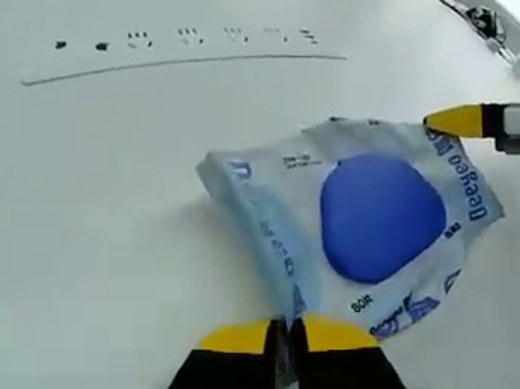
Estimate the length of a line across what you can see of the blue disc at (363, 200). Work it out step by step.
Actual size: about 7.1 cm
Opposite edges: (337, 165), (408, 261)
Size in the image = sqrt((408 - 337)^2 + (261 - 165)^2) = 119 px
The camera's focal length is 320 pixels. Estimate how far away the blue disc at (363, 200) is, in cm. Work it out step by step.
Distance from the camera = focal length * actual size / size in the image = 320 * 7.1 / 119 = 19.1 cm
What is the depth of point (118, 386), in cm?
9.2
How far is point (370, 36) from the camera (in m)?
0.38
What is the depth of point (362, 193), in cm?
18.2
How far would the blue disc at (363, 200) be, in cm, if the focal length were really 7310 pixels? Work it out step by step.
Distance from the camera = focal length * actual size / size in the image = 7310 * 7.1 / 119 = 436.1 cm
